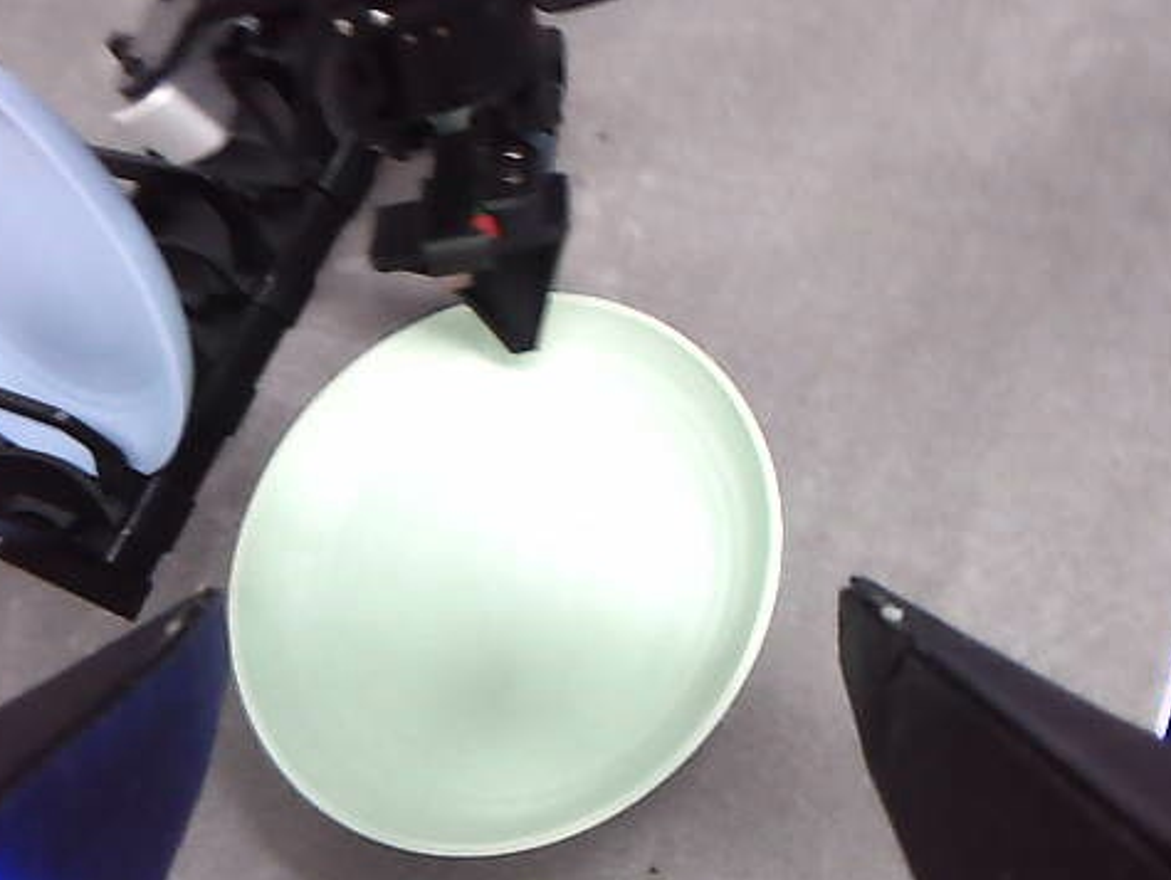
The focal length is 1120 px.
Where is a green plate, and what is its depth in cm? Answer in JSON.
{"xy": [507, 572], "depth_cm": 40.3}
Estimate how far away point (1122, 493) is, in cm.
34.8
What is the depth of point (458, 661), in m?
0.395
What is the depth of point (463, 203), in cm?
36.4
